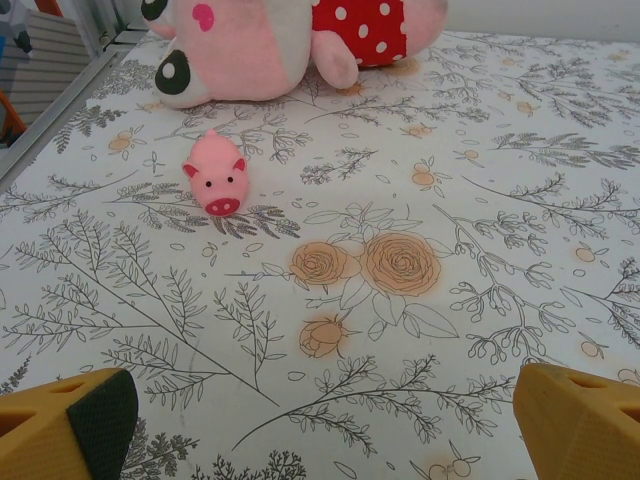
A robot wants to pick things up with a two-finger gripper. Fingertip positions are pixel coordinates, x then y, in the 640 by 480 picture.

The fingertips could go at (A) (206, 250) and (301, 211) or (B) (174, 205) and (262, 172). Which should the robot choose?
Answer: B

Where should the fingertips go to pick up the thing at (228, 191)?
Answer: [[171, 199], [259, 168]]

